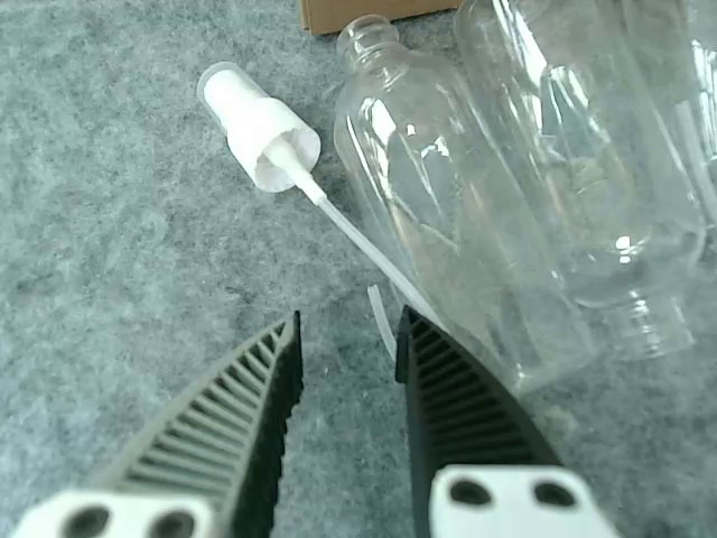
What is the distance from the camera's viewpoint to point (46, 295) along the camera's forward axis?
7.15 inches

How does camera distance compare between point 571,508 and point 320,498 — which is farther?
point 320,498

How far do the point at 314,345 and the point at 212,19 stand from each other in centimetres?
13.5

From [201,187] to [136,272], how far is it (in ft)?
0.126

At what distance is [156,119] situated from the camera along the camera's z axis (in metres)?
0.193

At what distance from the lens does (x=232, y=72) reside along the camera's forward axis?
0.191 m

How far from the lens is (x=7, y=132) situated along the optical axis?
0.638 ft

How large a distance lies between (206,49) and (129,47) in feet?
0.104

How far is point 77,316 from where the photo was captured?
0.179 m

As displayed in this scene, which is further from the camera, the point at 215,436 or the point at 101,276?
the point at 101,276

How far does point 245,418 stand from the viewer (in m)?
0.096

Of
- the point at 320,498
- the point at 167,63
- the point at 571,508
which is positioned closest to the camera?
the point at 571,508

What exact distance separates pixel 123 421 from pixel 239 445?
10.2cm

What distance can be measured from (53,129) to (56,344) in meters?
0.083

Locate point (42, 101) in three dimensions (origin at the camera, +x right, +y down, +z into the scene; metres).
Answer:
(-0.123, -0.067, 0.198)

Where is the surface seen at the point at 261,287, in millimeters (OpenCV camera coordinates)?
(-34, 5, 176)

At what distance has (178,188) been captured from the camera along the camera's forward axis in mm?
186

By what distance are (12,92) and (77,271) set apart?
81mm

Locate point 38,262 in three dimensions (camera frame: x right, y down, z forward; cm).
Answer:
(-11.6, -0.3, 18.4)

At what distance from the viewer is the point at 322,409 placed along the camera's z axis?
0.549 ft

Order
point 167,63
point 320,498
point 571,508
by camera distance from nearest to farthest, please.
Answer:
point 571,508 → point 320,498 → point 167,63

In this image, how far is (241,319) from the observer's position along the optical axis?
0.571ft
